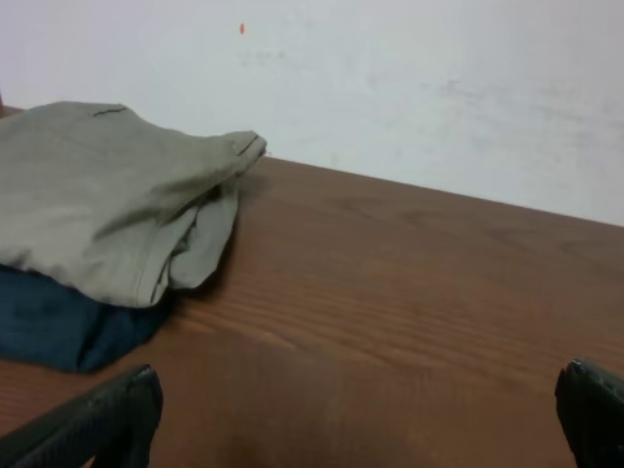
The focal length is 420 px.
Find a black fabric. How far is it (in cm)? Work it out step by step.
Location: (17, 317)
Opposite edges: (40, 362), (56, 282)
Size in the image = √((56 − 40)² + (362 − 282)²) = 82 px
Physical size ≈ 5.1 cm
Distance = focal length × physical size ÷ size in the image = 420 × 5.1 ÷ 82 = 26.1 cm
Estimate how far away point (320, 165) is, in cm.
61.0
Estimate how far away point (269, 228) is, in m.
0.456
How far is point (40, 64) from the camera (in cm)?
57.4
